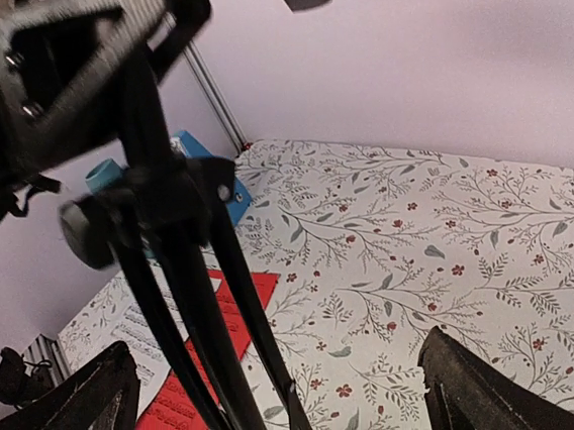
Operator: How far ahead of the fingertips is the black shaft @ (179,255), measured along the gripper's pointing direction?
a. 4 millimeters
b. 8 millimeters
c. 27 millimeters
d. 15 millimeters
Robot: c
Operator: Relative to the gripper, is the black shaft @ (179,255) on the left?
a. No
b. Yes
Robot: b
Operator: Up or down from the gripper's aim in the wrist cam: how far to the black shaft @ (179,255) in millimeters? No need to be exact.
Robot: Up: 20 millimeters
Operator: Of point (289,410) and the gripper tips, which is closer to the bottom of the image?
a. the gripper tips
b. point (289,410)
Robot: b
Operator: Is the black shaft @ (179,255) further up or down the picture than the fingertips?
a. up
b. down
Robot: a
